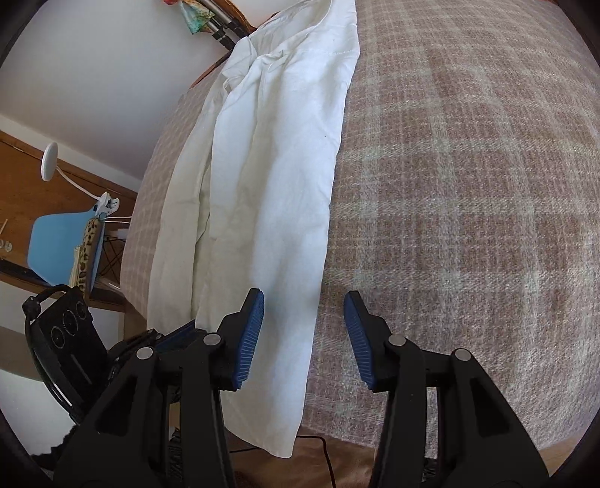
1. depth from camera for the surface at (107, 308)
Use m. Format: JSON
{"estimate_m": 1.195}
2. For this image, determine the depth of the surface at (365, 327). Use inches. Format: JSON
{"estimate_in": 3.3}
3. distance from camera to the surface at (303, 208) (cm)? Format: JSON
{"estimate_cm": 13.6}
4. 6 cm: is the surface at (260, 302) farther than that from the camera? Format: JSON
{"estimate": true}
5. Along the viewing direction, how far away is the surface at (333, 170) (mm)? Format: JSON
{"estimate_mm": 146}
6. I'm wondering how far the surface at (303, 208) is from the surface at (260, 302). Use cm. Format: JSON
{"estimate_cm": 5.9}
